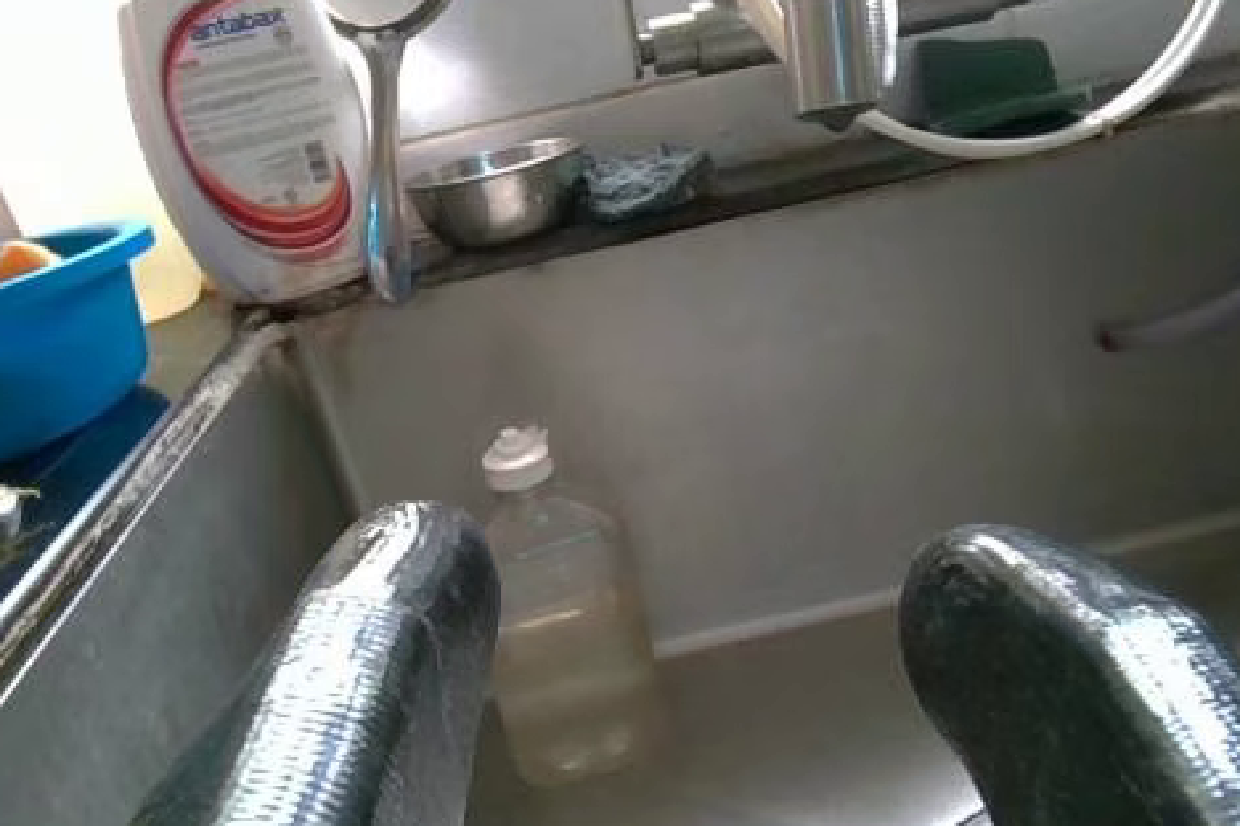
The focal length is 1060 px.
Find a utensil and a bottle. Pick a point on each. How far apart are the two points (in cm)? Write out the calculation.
Utensil: pixel (488, 197), depth ≈ 47.3 cm
Bottle: pixel (576, 687), depth ≈ 50.3 cm
Gap across the image ≈ 22.8 cm
Depth gap = 50.3 - 47.3 = 3.0 cm
Distance = sqrt(gap across the image^2 + depth gap^2) = sqrt(22.8^2 + 3.0^2) = 23.0 cm
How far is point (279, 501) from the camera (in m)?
0.424
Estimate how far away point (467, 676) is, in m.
0.087
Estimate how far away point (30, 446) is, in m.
0.343
